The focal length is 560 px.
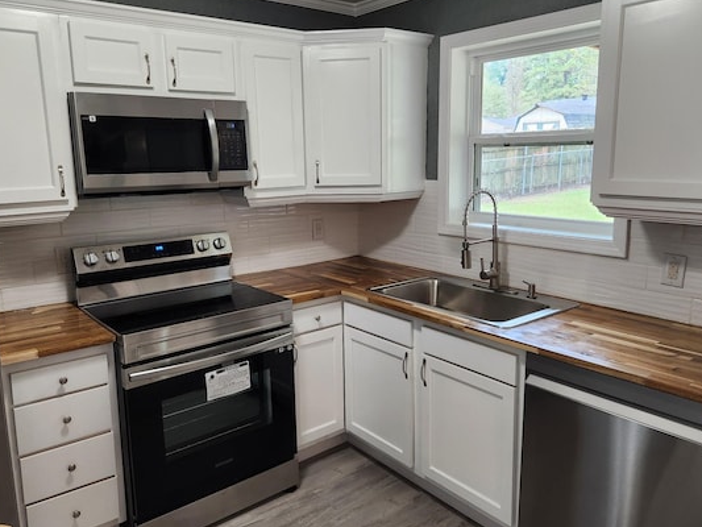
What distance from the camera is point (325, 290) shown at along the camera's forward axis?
8.89ft

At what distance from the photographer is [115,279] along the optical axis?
100 inches

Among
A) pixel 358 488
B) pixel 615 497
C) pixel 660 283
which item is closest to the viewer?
pixel 615 497

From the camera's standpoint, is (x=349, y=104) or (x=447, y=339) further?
(x=349, y=104)

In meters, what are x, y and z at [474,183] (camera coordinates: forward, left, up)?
(2.96, -0.65, 0.42)

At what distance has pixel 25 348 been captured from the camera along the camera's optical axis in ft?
6.34

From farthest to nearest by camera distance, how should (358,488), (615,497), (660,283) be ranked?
(358,488)
(660,283)
(615,497)

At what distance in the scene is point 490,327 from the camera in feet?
6.91

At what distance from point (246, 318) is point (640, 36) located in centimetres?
176

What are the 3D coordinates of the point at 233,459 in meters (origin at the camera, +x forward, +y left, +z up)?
(2.41, 0.50, -0.83)

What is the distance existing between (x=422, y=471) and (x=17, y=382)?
167cm

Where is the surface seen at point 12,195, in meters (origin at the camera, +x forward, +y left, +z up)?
(2.08, 1.26, 0.25)

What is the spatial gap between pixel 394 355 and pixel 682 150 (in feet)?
4.55

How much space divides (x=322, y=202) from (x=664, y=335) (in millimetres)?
1773

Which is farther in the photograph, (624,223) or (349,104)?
(349,104)

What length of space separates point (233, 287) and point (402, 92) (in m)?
1.30

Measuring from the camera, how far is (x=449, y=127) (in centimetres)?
288

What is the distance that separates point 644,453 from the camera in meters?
1.69

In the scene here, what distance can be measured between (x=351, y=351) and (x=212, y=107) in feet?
4.33

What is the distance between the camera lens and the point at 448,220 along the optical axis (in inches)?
117

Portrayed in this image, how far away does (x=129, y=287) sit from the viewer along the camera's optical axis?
2584 millimetres

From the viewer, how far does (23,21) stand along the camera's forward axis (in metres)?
2.02

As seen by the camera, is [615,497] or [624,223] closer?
[615,497]
